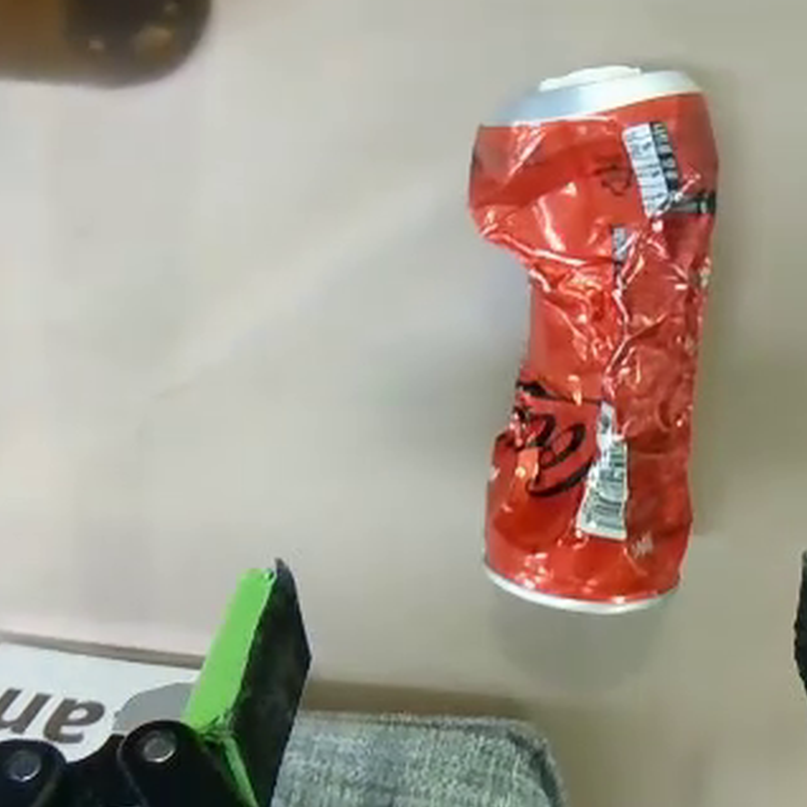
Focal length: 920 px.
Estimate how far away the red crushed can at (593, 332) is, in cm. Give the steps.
True span ~ 12.2 cm
Edge pixels: (593, 72), (593, 610)
Span in the image = 610 - 72 = 538 px
Distance = focal length * true span / span in the image = 920 * 12.2 / 538 = 20.9 cm
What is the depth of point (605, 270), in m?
0.20
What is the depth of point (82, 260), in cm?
26.1
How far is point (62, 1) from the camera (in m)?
0.17
